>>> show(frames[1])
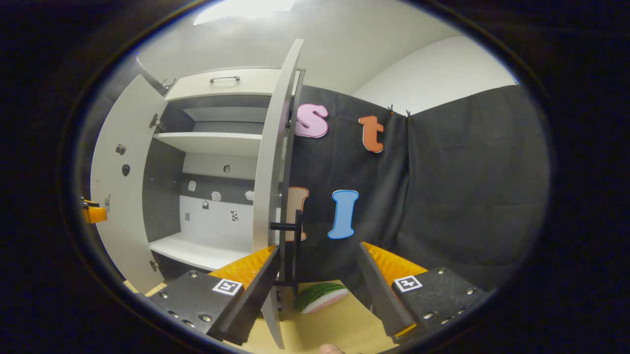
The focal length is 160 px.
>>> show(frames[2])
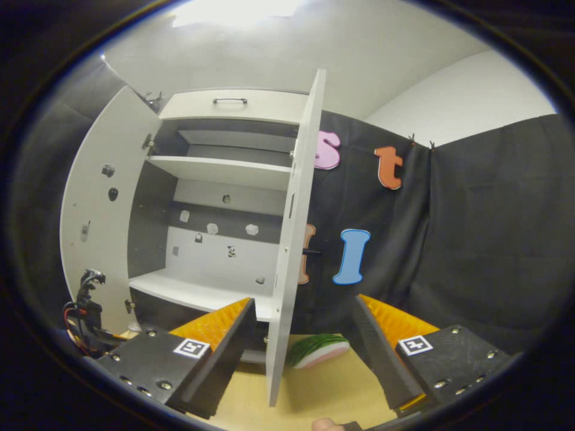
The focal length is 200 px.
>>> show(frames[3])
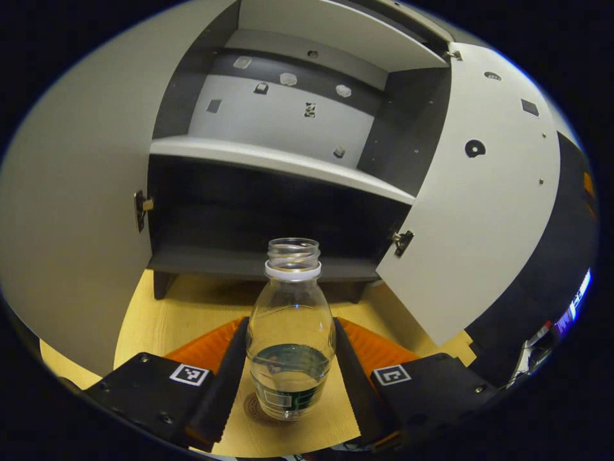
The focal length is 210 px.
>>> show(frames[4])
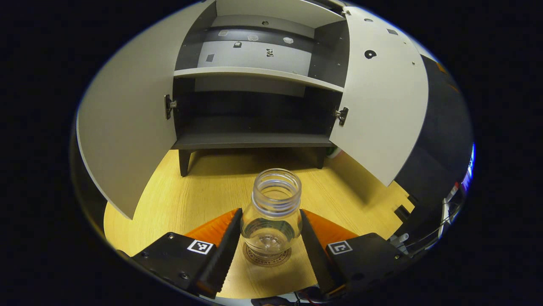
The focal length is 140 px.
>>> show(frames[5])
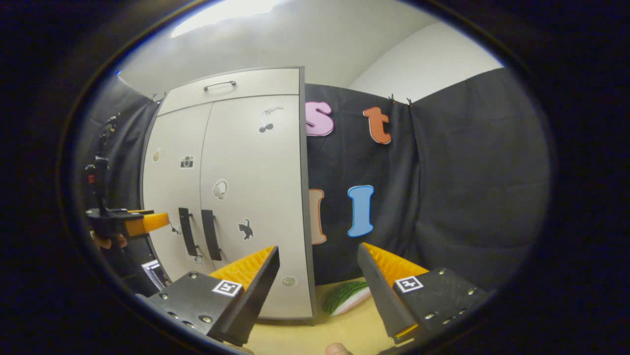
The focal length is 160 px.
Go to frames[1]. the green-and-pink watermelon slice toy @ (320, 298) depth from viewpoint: 0.575 m
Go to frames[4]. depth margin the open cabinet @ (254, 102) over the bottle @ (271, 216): 0.398 m
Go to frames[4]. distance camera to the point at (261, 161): 0.439 m
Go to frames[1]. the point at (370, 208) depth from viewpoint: 0.800 m
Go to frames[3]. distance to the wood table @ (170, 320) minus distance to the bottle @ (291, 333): 0.162 m
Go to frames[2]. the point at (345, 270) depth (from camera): 0.808 m
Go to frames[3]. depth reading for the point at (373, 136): 0.502 m
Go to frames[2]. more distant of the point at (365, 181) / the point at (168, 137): the point at (365, 181)
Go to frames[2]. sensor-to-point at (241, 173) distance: 0.537 m
